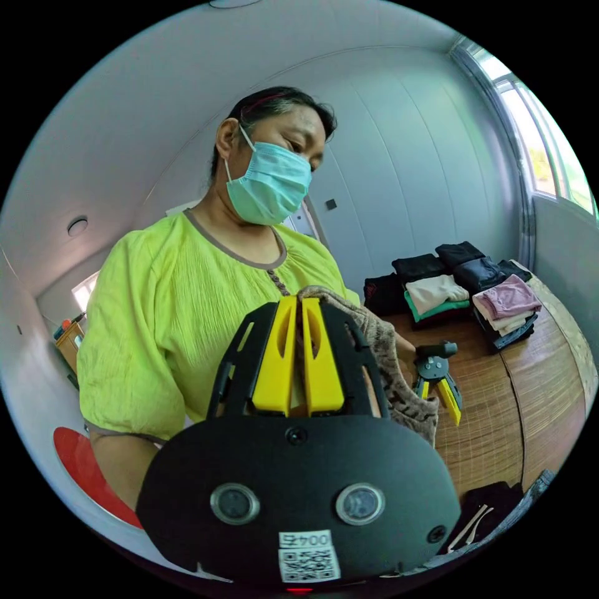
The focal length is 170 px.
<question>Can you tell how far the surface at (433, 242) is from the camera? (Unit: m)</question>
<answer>1.891m</answer>
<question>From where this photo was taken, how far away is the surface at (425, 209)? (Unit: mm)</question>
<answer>1701mm</answer>
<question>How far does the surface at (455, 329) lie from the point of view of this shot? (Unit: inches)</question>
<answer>40.4in</answer>
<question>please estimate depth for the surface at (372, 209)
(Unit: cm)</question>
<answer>195.7cm</answer>
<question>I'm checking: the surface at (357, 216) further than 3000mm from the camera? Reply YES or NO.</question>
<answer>NO</answer>
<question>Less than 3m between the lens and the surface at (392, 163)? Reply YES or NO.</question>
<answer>YES</answer>
